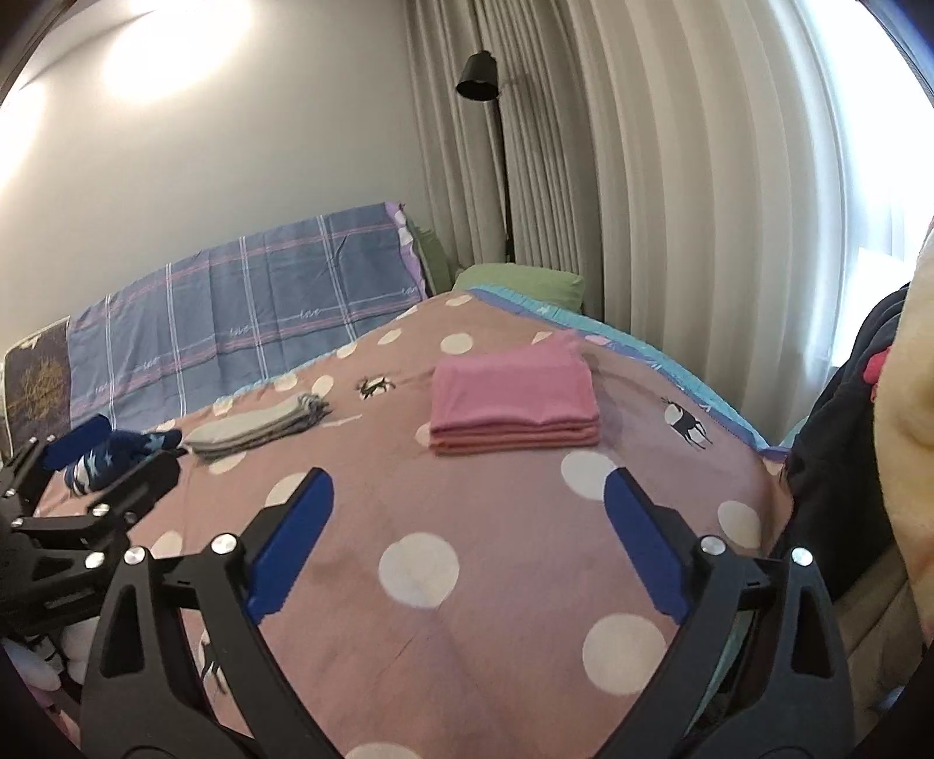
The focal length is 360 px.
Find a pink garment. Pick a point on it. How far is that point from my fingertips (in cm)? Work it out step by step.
Where the fingertips would meet: at (471, 469), depth ~ 12.9 cm
Pink garment: at (530, 396), depth ~ 42.7 cm
Ahead = object depth - fingertip depth = 42.7 - 12.9 = 29.8 cm
Right of the fingertips ~ 7.3 cm
Down from the fingertips ~ -0.5 cm
Straight-line distance = sqrt(ahead**2 + right**2 + down**2) = sqrt(29.8**2 + 7.3**2 + (-0.5)**2) = 30.7 cm
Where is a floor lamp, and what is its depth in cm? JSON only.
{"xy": [478, 83], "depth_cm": 78.7}
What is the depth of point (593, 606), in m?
0.221
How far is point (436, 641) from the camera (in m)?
0.204
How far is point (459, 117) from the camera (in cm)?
113.8
